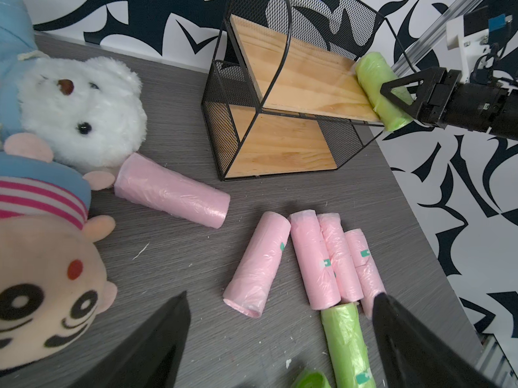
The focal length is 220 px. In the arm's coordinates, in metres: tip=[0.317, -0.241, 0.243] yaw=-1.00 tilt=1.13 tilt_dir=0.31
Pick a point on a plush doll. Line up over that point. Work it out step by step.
Plush doll: at (37, 288)
Spot straight below the gripper: (185, 330)
Gap right in the image ≈ -0.120 m
Gap up in the image ≈ 0.018 m
Image right, in the arm's axes = (cos(yaw), sin(yaw)) = (cos(-1.00), sin(-1.00)) = (0.540, -0.841)
Image up, in the arm's axes = (-sin(yaw), cos(yaw)) = (0.841, 0.540)
Move = gap right · image right + gap up · image up = -0.120 · (0.540, -0.841) + 0.018 · (0.841, 0.540) = (-0.050, 0.111) m
New position = tip + move = (0.317, -0.241) + (-0.050, 0.111) = (0.267, -0.130) m
Distance to move = √((-0.050)² + 0.111²) = 0.122 m
Already lined up (within 0.02 m)? 0.122 ≥ 0.02, so no
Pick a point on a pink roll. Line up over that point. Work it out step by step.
Pink roll: at (155, 188)
Spot straight below the gripper: (185, 330)
Gap right in the image ≈ -0.075 m
Gap up in the image ≈ 0.139 m
Image right, in the arm's axes = (cos(yaw), sin(yaw)) = (cos(-1.00), sin(-1.00)) = (0.540, -0.841)
Image up, in the arm's axes = (-sin(yaw), cos(yaw)) = (0.841, 0.540)
Move = gap right · image right + gap up · image up = -0.075 · (0.540, -0.841) + 0.139 · (0.841, 0.540) = (0.076, 0.138) m
New position = tip + move = (0.317, -0.241) + (0.076, 0.138) = (0.393, -0.103) m
Distance to move = √(0.076² + 0.138²) = 0.158 m
Already lined up (within 0.02 m)? 0.158 ≥ 0.02, so no
